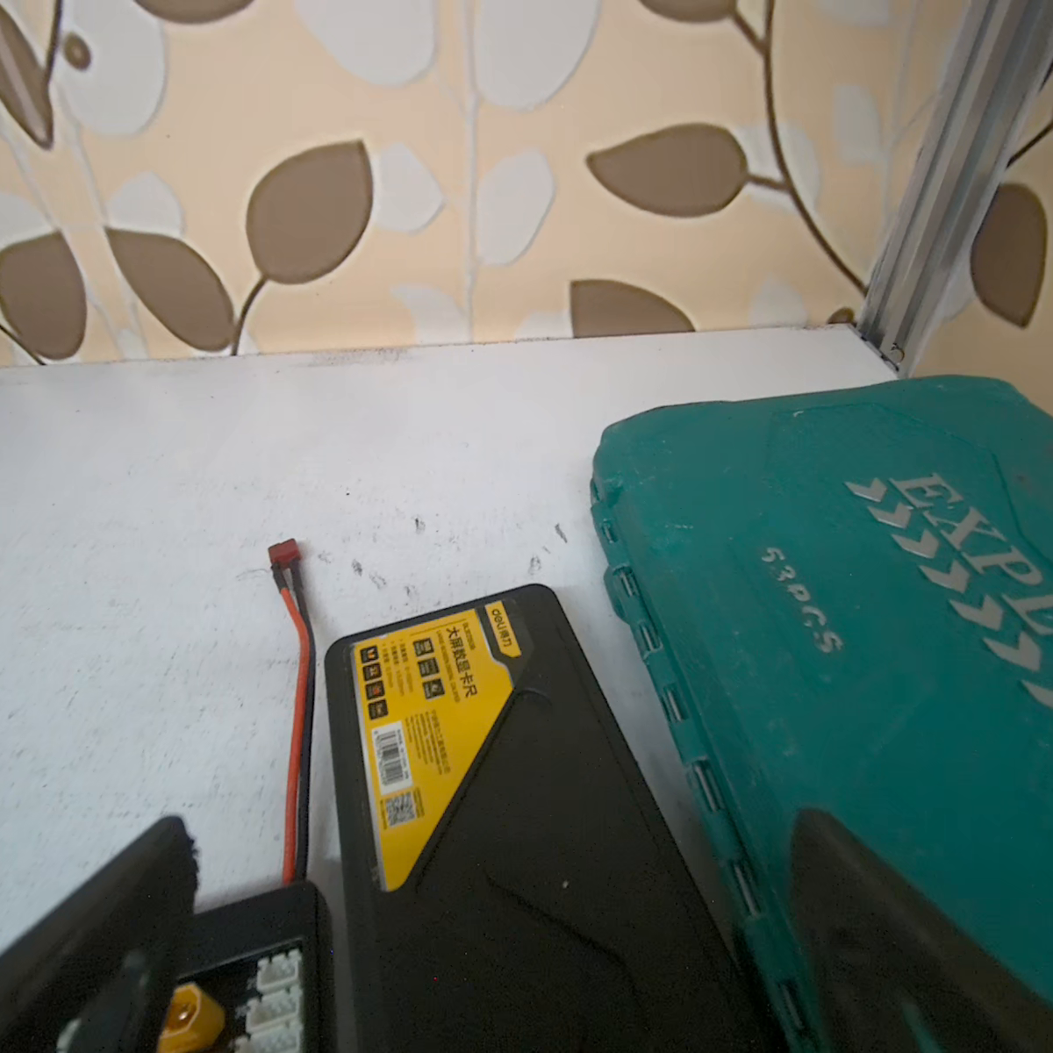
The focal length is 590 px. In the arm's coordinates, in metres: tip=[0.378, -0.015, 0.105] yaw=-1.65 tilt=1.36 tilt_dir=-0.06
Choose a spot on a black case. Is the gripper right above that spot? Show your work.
Black case: at (546, 912)
Spot straight below the gripper: (501, 993)
Error right in the picture ≈ 0.012 m
Error up in the picture ≈ 0.016 m
Picture right, in the arm's axes = (cos(yaw), sin(yaw)) = (cos(-1.65), sin(-1.65)) = (-0.079, -0.997)
Picture up, in the arm's axes = (-sin(yaw), cos(yaw)) = (0.997, -0.079)
Move = error right × picture right + error up × picture up = 0.012 × (-0.079, -0.997) + 0.016 × (0.997, -0.079) = (0.015, -0.013) m
Goal = tip + move = (0.378, -0.015) + (0.015, -0.013) = (0.393, -0.028) m
Length of the move = √(0.015² + (-0.013)²) = 0.01985 m
Lined up (within 0.02 m)? 0.01985 < 0.02, so yes
